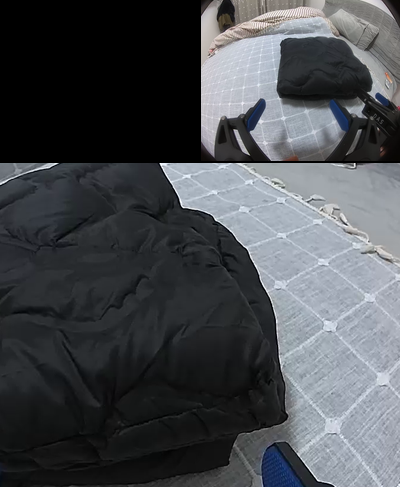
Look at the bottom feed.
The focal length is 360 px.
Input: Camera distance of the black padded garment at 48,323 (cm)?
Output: approximately 16.3 centimetres
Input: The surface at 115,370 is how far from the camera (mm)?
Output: approximately 150 millimetres
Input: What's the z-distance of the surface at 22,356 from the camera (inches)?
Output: approximately 5.9 inches
